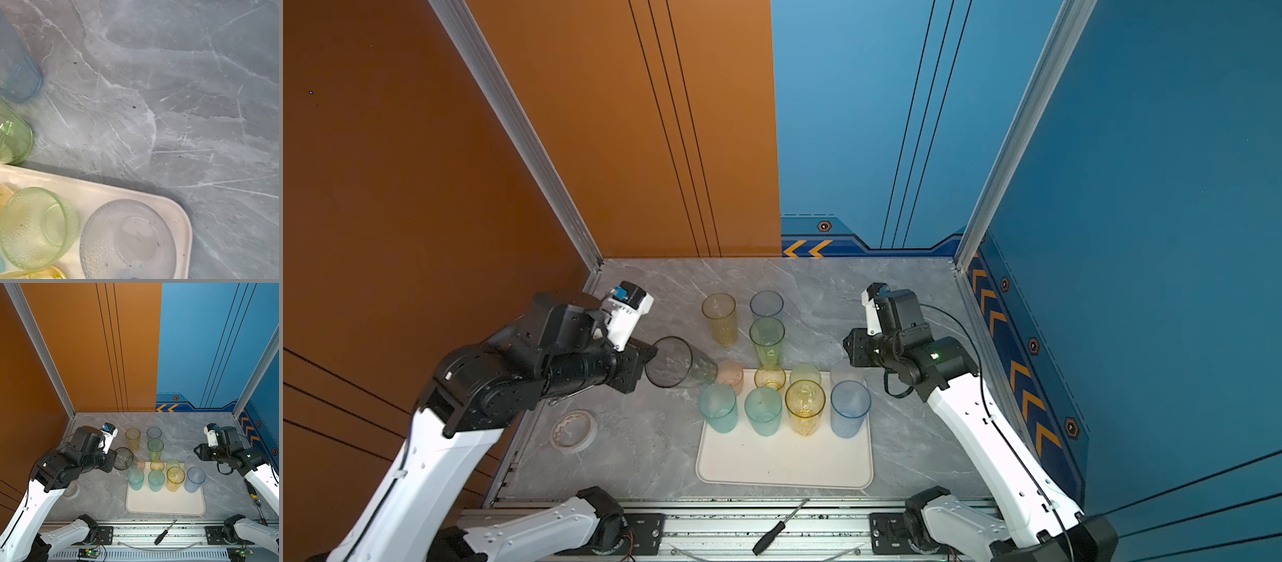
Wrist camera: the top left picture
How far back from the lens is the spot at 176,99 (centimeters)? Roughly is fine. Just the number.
35

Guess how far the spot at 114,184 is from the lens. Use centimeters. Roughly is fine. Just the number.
33

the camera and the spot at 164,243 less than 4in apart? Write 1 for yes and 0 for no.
0

